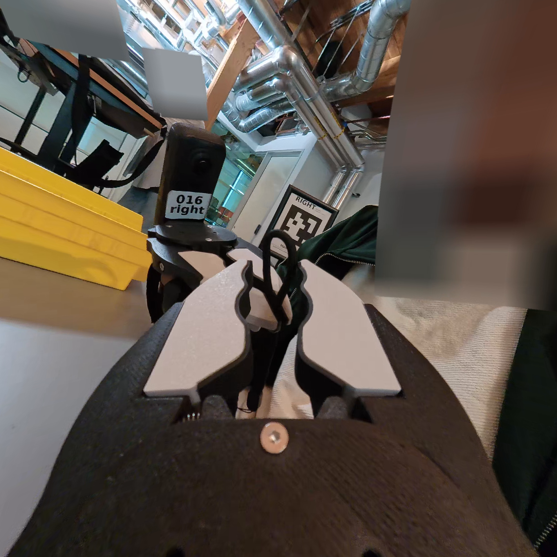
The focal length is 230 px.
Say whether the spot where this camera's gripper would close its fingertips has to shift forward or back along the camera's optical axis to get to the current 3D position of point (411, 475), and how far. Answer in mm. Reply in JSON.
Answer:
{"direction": "back", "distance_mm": 100}

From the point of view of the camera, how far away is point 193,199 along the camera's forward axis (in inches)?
8.55

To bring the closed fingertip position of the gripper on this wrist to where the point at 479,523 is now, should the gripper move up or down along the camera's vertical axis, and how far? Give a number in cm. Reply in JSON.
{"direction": "down", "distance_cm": 5.1}

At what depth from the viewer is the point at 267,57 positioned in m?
2.252

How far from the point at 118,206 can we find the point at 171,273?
0.439 metres

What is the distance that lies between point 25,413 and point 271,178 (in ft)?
13.278

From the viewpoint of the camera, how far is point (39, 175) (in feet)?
1.346

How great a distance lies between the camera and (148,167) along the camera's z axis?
66.36 inches

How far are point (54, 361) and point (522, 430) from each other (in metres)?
0.373

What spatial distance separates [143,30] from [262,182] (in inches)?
118.93

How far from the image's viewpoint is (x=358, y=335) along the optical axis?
79mm

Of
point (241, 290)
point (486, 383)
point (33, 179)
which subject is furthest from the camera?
point (33, 179)

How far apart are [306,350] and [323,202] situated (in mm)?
1025

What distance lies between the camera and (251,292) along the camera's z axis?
14.7 cm

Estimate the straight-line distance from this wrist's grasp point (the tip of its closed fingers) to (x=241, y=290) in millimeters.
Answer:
48

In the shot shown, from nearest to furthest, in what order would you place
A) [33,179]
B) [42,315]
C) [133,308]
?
[42,315] → [133,308] → [33,179]

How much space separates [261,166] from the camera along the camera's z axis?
13.353 ft

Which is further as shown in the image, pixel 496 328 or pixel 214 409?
pixel 496 328

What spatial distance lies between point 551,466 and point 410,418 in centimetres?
21.1

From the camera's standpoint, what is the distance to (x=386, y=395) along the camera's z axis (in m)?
0.062

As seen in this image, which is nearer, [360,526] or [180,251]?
[360,526]

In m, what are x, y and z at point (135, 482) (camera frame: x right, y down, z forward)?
(-0.027, 0.038, 0.044)

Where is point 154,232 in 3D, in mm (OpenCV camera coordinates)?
(-106, -39, 199)

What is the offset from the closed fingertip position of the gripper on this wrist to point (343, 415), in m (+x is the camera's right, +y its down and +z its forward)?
(0.018, 0.043, -0.087)

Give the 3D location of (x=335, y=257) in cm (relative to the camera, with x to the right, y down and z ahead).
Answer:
(8.1, -3.0, 33.1)

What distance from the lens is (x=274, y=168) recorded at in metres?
3.863

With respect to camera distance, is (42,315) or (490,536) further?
(42,315)
